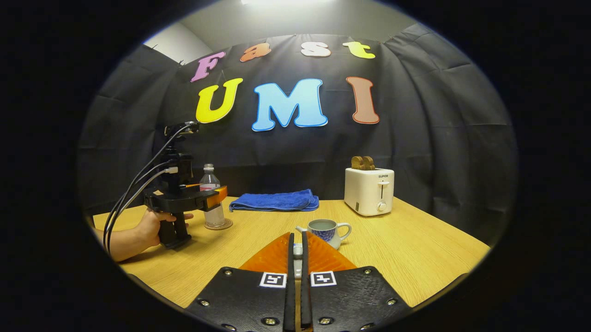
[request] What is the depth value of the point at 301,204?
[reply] 0.525 metres.
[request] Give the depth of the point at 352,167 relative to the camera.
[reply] 0.555 metres.
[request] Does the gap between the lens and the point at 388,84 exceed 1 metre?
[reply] No.
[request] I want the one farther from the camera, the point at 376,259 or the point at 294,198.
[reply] The point at 294,198.
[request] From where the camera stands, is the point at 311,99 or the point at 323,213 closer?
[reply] The point at 323,213.
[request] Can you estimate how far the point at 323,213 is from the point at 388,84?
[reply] 0.859 metres.
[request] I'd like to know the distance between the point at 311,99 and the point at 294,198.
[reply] 0.527 metres.
